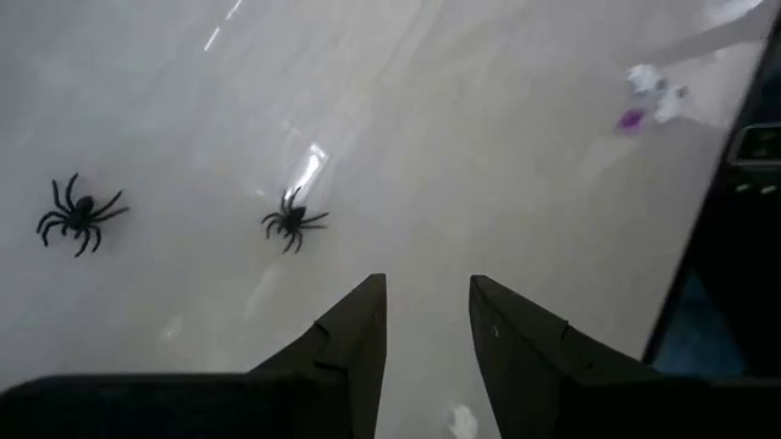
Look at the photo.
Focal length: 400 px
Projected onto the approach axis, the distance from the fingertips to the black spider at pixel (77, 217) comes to 62 mm.
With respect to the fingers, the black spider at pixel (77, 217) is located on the left.
